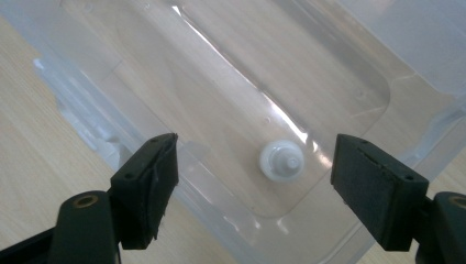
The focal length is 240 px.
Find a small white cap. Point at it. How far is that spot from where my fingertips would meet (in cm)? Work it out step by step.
Where the fingertips would meet: at (251, 145), depth ≈ 11.2 cm
Small white cap: at (281, 156), depth ≈ 21.9 cm
Ahead = object depth − fingertip depth = 21.9 − 11.2 = 10.7 cm
Right of the fingertips ≈ 3.6 cm
Down from the fingertips ≈ 1.6 cm
Total distance = √(ahead² + right² + down²) = √(10.7² + 3.6² + 1.6²) = 11.4 cm
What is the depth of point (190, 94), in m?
0.23
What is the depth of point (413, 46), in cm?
22.3
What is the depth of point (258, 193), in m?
0.22
